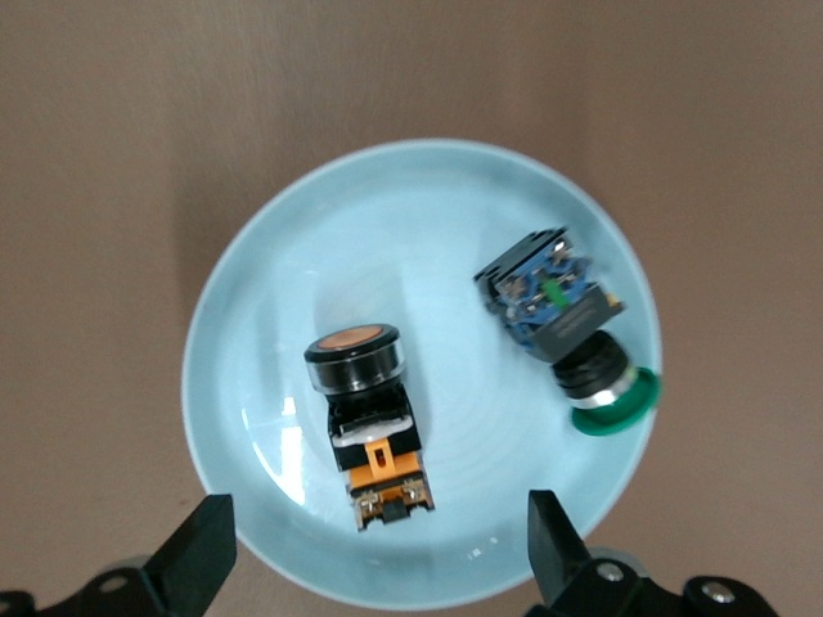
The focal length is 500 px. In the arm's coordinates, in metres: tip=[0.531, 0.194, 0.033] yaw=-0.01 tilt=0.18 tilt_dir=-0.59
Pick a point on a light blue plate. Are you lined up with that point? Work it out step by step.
Light blue plate: pixel (381, 237)
Where the gripper would land: (381, 483)
Error right in the image ≈ 0.006 m
Error up in the image ≈ 0.085 m
Image right, in the arm's axes = (cos(yaw), sin(yaw)) = (cos(-0.01), sin(-0.01)) = (1.000, -0.010)
Image up, in the arm's axes = (-sin(yaw), cos(yaw)) = (0.010, 1.000)
Move = error right * image right + error up * image up = 0.006 * (1.000, -0.010) + 0.085 * (0.010, 1.000) = (0.007, 0.085) m
New position = tip + move = (0.531, 0.194) + (0.007, 0.085) = (0.538, 0.279) m
Distance to move = sqrt(0.007^2 + 0.085^2) = 0.085 m
Lined up (within 0.02 m)? 0.085 >= 0.02, so no
